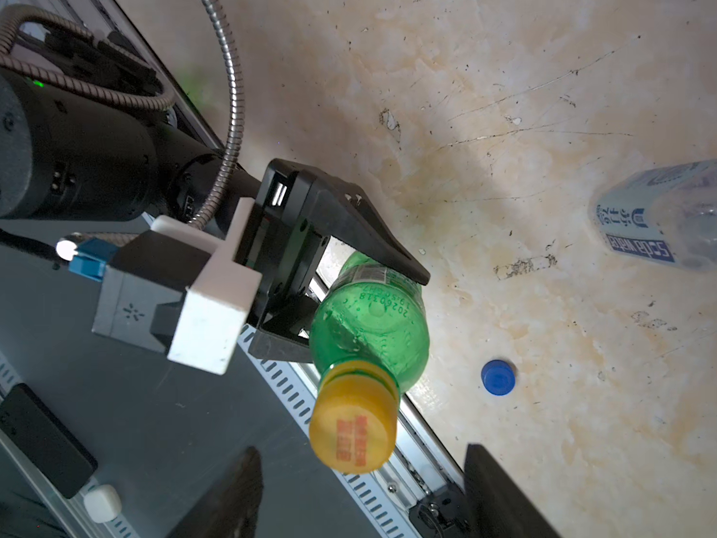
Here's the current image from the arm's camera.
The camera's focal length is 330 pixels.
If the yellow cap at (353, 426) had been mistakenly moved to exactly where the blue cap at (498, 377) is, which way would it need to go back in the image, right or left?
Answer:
left
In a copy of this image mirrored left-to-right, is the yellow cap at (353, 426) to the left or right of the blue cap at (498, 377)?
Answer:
right
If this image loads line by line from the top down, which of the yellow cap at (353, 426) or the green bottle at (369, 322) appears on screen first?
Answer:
the green bottle
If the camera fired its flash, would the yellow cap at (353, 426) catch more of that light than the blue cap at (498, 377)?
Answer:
yes
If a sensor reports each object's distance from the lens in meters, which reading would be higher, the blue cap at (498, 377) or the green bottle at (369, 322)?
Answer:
the blue cap
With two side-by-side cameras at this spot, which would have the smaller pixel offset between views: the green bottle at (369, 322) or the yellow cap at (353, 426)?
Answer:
the green bottle
